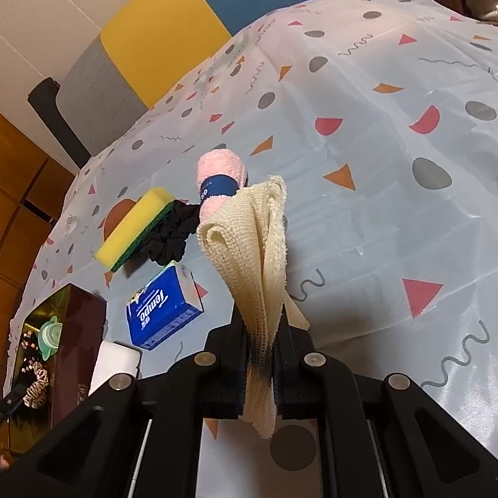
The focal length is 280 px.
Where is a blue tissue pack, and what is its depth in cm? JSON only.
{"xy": [165, 312], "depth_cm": 21.1}
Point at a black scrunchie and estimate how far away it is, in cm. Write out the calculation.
Pixel: (169, 238)
Opposite edges: (155, 262), (185, 203)
Apparent size = sqrt((185 - 155)**2 + (262 - 203)**2) = 66 px
Real size ~ 6.7 cm
Distance = focal length * real size / apparent size = 280 * 6.7 / 66 = 28.4 cm
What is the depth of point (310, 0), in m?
0.449
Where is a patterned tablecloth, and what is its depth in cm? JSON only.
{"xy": [437, 167], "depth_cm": 16.6}
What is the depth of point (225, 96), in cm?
45.1
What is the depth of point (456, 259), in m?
0.136
